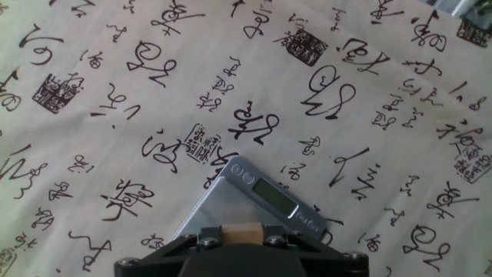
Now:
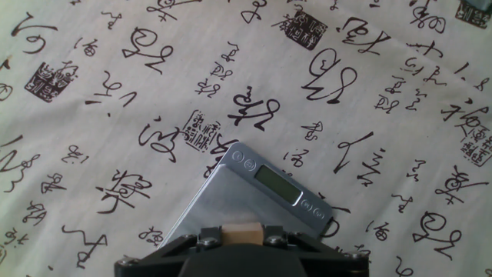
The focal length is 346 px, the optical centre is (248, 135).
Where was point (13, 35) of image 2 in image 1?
[21, 46]
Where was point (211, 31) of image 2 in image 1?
[213, 46]
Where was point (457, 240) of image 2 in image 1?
[446, 253]
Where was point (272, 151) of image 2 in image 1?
[270, 164]
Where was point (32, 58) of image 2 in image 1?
[39, 69]
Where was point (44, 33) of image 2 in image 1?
[51, 45]
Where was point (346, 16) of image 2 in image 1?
[346, 37]
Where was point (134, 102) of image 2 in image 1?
[137, 115]
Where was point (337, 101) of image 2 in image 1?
[335, 116]
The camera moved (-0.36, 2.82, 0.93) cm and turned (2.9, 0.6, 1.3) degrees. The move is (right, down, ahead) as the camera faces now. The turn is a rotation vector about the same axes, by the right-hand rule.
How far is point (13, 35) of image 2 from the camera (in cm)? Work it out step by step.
In image 1: (21, 46)
Lens distortion: small
Corrected for the turn = (21, 46) rotated by (-2.9, -0.6, -1.3) degrees = (17, 69)
Shift in y = 69 - 35 = 34 px
Pixels from centre = 69 - 135 = -66 px
Depth = (focal length · move down - pixels from centre · move ahead) / shift = (346 · 2.82 - (-66) · 0.93) / 34 = (975.72 - (-61.38)) / 34 = 1037.1 / 34 = 30.5 cm
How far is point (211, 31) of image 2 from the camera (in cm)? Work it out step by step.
In image 1: (213, 46)
Lens distortion: small
Corrected for the turn = (213, 46) rotated by (-2.9, -0.6, -1.3) degrees = (208, 65)
Shift in y = 65 - 31 = 34 px
Pixels from centre = 65 - 135 = -70 px
Depth = (focal length · move down - pixels from centre · move ahead) / shift = (346 · 2.82 - (-70) · 0.93) / 34 = (975.72 - (-65.1)) / 34 = 1040.82 / 34 = 30.6 cm
